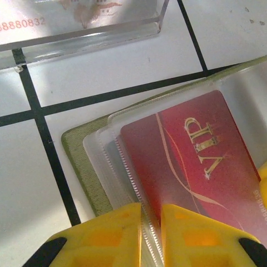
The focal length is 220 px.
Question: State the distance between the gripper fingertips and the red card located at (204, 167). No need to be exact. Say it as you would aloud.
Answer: Three centimetres.

